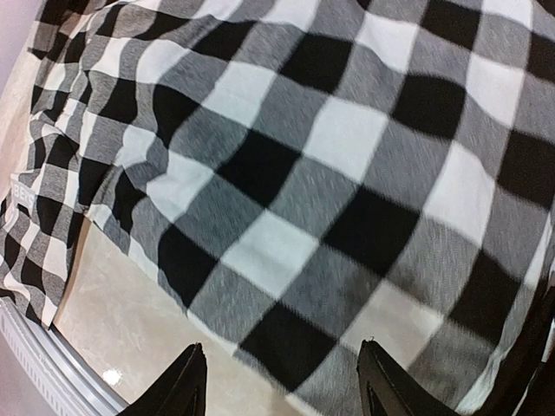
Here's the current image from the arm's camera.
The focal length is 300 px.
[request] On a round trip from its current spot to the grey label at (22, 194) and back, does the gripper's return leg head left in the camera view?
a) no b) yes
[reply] a
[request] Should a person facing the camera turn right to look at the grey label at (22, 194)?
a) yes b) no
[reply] a
